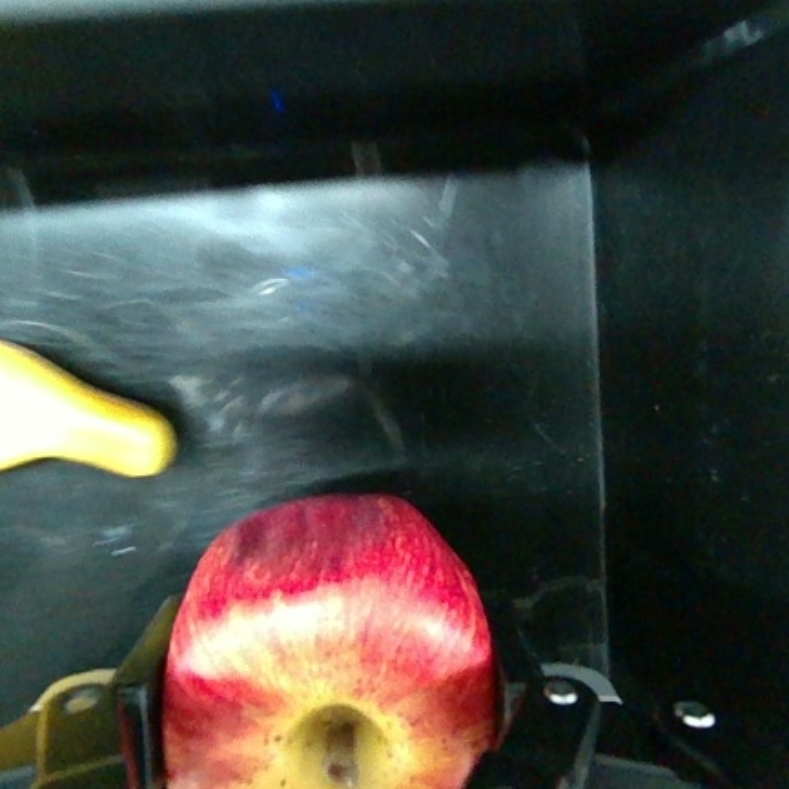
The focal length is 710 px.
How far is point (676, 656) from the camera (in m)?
0.192
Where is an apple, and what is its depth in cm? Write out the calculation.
Position in the image: (334, 653)
Edges: (170, 641), (492, 641)
Span in pixels = 492 - 170 = 322 px
True span ≈ 6.1 cm
Distance = focal length * true span / span in pixels = 710 * 6.1 / 322 = 13.5 cm
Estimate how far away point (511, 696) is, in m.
0.121
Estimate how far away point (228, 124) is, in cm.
17.0
